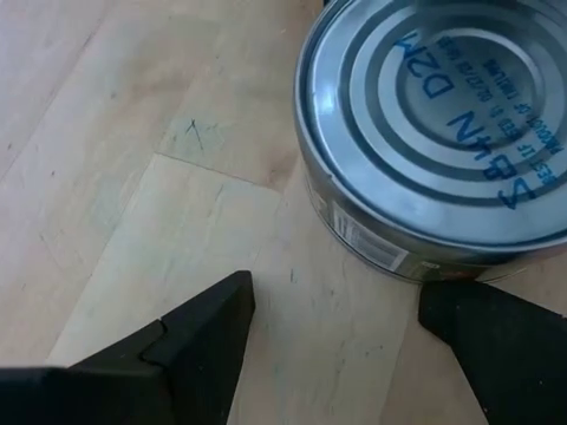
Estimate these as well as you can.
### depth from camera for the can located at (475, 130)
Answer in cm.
about 7.3 cm

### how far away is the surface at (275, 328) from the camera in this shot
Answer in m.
about 0.105 m

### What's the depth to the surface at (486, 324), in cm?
about 8.0 cm

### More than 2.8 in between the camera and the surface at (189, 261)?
yes

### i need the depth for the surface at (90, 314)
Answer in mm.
about 115 mm

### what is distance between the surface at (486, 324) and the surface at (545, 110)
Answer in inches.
about 1.8 in

